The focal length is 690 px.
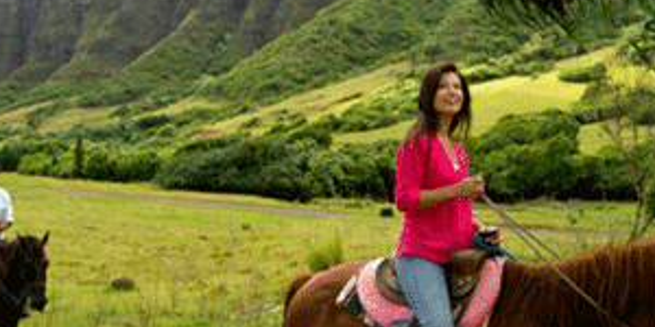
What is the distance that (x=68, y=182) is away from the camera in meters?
55.4

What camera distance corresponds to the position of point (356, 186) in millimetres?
45462

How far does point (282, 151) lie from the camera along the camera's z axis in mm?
48838

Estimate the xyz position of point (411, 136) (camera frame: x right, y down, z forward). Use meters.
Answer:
(0.50, -0.17, 4.37)

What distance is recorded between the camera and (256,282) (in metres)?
16.1

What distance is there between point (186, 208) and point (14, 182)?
2302 cm

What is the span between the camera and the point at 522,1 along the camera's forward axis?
1086cm

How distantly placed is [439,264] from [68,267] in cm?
1667

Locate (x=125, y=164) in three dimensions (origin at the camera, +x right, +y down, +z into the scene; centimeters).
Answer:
(-1740, 11, 5753)

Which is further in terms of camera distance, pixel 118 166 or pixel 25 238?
pixel 118 166

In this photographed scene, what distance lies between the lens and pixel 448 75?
4392 millimetres

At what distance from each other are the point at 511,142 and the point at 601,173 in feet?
26.6

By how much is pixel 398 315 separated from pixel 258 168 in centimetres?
4385

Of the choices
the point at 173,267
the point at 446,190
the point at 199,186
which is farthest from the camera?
the point at 199,186

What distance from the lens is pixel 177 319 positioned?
1286cm

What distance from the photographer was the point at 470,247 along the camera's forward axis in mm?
4541

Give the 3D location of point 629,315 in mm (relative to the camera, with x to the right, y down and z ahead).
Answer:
(1623, 827, 4037)

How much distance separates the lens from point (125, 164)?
189 ft

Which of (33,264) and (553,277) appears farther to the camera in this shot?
(33,264)

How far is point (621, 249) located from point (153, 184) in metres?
51.3

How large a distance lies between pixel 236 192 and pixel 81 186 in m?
12.6

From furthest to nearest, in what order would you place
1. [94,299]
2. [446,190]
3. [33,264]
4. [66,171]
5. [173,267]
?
[66,171]
[173,267]
[94,299]
[33,264]
[446,190]
